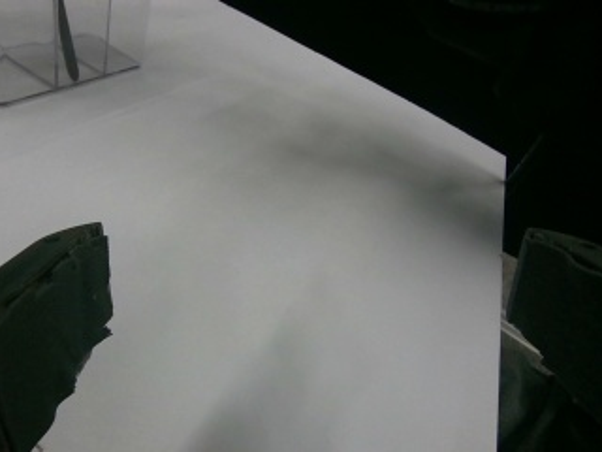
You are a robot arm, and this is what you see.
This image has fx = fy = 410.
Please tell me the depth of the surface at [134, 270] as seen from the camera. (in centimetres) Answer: 18.3 cm
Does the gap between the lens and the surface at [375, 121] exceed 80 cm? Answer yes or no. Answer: No
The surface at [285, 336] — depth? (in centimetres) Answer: 18.9 cm
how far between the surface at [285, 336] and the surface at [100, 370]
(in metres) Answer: 0.080 m
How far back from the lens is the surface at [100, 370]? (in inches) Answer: 5.8 in
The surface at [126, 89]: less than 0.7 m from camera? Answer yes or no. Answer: Yes
